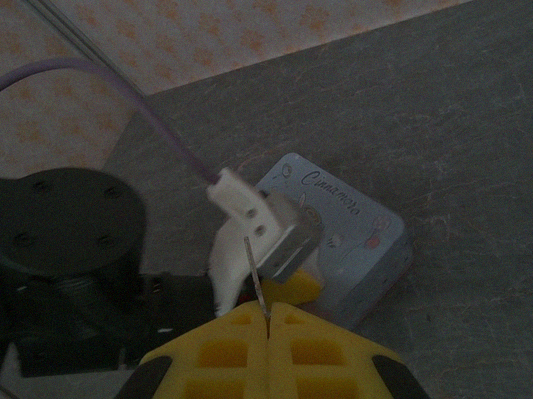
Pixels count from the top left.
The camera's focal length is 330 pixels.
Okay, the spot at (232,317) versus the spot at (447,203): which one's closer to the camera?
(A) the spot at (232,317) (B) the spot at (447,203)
A
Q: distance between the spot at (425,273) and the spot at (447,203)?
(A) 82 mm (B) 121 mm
A
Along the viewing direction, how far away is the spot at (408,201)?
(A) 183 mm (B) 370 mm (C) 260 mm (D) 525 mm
B
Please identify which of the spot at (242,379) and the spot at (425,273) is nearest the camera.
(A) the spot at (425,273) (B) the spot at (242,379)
B
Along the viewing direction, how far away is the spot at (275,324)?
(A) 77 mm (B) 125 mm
A
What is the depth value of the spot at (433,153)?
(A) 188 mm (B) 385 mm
B
